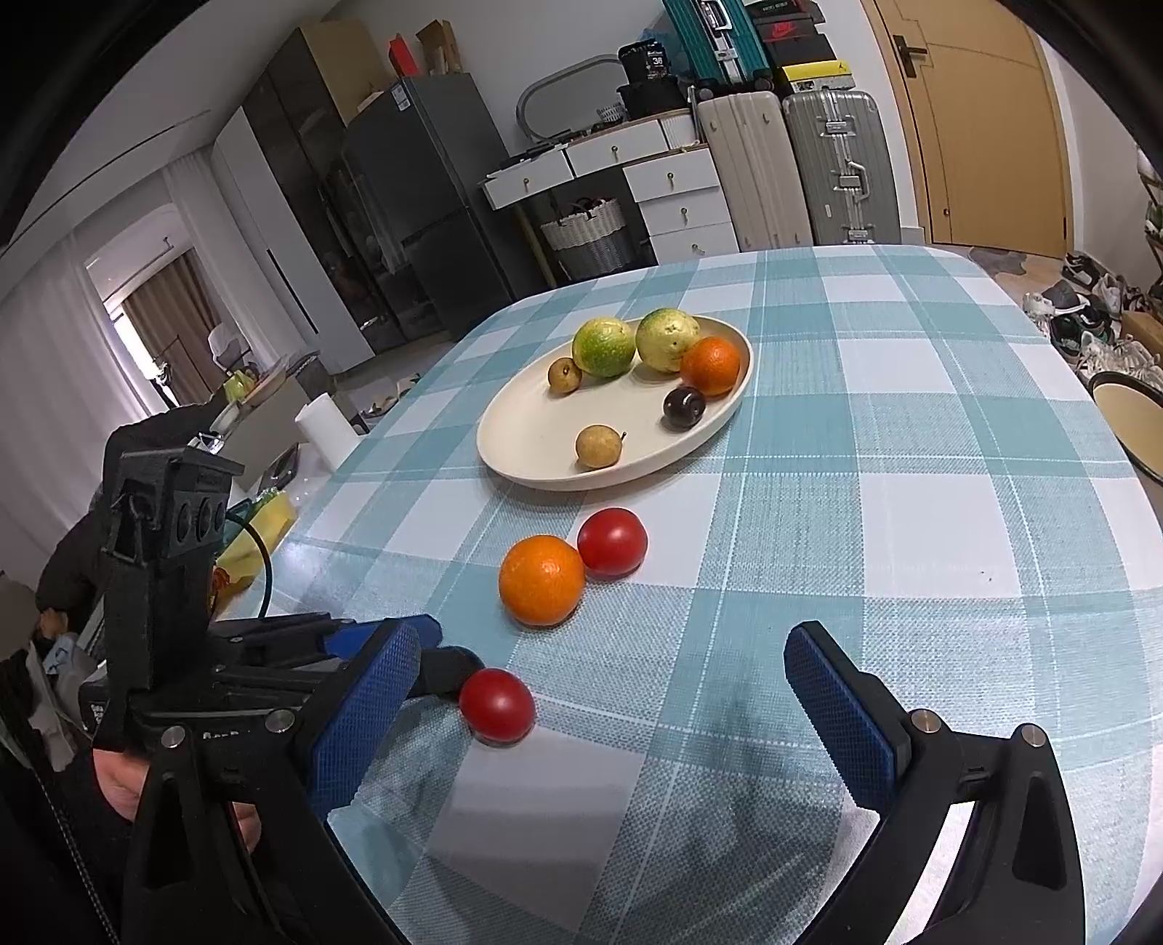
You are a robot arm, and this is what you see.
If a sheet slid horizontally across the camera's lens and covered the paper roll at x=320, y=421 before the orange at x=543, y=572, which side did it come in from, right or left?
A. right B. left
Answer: B. left
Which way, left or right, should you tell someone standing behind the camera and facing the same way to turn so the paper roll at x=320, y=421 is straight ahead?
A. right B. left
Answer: B. left
